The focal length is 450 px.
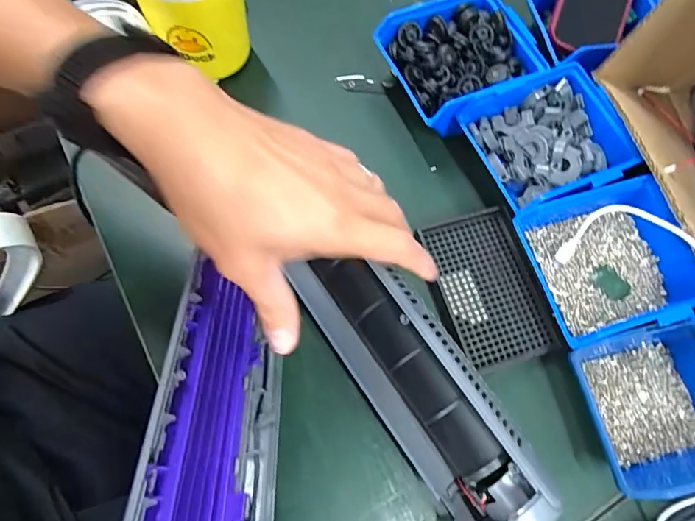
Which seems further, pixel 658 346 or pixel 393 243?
pixel 658 346

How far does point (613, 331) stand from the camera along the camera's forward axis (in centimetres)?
33.1

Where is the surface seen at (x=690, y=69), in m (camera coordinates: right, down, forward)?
(0.348, -0.193, 0.439)

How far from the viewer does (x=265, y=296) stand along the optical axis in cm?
26.6

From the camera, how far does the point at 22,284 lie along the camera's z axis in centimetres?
58.7

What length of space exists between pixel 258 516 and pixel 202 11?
0.385 m

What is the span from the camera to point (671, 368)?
378 mm

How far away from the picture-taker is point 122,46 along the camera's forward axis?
21.9 cm

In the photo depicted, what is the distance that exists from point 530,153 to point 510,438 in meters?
0.268

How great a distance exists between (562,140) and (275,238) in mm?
313

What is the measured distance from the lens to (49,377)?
462 millimetres

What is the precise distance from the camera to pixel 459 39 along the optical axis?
44.2 centimetres

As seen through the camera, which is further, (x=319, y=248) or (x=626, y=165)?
(x=626, y=165)

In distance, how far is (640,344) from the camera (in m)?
0.381

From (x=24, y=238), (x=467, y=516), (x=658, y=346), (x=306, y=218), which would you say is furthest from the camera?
(x=24, y=238)

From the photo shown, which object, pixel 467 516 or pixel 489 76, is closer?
pixel 467 516

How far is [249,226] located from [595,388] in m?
0.312

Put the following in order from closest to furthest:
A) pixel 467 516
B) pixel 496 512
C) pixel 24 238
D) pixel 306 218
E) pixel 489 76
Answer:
pixel 306 218
pixel 496 512
pixel 467 516
pixel 489 76
pixel 24 238

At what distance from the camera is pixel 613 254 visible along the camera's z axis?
395 mm

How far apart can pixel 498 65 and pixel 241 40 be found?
0.799ft

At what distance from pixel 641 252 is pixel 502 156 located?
0.508ft

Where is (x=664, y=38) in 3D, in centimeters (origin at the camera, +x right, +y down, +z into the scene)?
(28.3, -19.8, 38.9)

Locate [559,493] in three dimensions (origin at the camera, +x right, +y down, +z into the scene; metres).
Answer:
(0.170, 0.185, 0.352)
